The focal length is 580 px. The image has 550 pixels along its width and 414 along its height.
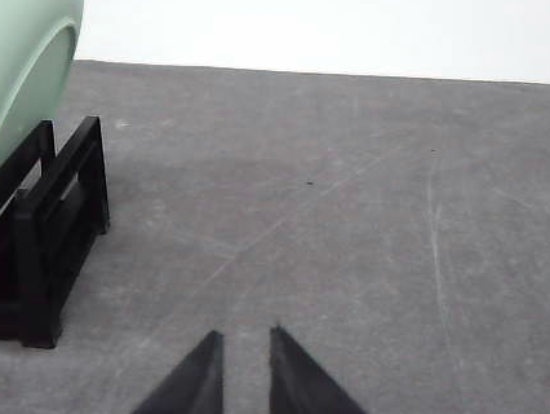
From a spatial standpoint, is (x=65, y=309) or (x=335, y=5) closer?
(x=65, y=309)

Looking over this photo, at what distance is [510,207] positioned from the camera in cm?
45.5

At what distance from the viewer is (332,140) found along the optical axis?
54.2 cm

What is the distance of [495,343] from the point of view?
1.052 ft

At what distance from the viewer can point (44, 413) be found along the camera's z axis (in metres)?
0.256

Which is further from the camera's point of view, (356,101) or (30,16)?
(356,101)

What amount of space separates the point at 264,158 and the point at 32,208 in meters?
0.263

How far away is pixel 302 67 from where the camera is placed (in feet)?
2.361

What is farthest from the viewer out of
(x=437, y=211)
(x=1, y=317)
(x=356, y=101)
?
(x=356, y=101)

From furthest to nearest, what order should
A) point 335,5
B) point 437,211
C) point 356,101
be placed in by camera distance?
point 335,5 → point 356,101 → point 437,211

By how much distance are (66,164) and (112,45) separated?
0.447 m

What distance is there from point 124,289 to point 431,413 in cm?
17.7

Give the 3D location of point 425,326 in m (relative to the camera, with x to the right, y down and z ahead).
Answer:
(0.083, 0.066, 0.328)

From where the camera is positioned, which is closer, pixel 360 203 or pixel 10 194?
pixel 10 194

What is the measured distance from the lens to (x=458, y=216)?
437mm

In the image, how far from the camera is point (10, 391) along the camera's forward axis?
26.5 cm

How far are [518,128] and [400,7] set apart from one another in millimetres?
203

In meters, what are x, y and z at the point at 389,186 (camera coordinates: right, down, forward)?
(0.091, -0.016, 0.469)

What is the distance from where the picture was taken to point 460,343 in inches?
12.53

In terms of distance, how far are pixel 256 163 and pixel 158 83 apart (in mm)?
219

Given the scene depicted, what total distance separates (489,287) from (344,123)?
260mm

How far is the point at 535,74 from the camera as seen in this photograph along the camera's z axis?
0.728 m

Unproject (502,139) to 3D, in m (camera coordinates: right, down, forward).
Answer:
(0.217, -0.065, 0.572)
